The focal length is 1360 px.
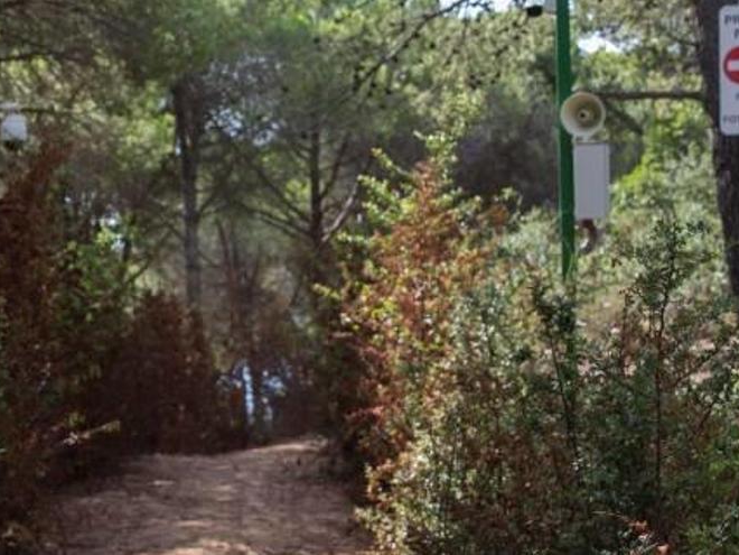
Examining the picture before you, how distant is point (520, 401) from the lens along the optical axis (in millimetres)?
5268

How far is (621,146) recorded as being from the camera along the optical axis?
118 ft

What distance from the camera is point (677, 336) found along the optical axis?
4.87 meters

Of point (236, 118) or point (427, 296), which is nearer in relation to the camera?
point (427, 296)

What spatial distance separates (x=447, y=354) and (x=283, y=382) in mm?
12120

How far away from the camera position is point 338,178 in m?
29.7

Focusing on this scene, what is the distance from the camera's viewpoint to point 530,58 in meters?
14.6

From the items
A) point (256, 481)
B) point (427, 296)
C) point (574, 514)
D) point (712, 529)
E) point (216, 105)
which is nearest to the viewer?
point (712, 529)

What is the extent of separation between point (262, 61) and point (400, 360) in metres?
18.4

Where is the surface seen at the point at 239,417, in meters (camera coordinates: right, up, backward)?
(-1.71, -1.84, -17.92)

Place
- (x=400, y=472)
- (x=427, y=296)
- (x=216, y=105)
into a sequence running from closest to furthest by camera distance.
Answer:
(x=400, y=472)
(x=427, y=296)
(x=216, y=105)

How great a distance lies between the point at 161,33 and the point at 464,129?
604 centimetres

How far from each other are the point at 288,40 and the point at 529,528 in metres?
20.2

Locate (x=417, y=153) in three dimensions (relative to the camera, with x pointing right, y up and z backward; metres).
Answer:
(0.95, 2.48, -27.03)

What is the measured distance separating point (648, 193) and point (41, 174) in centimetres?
1459

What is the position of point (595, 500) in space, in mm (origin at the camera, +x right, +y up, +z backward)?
(779, -770, -4663)

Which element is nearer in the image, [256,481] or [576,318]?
[576,318]

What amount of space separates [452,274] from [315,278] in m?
3.84

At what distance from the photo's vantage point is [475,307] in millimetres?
5816

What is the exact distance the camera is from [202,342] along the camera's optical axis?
52.0 feet

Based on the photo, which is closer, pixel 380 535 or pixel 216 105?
pixel 380 535

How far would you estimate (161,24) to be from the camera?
14061mm

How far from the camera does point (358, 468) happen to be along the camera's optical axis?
10.1 m
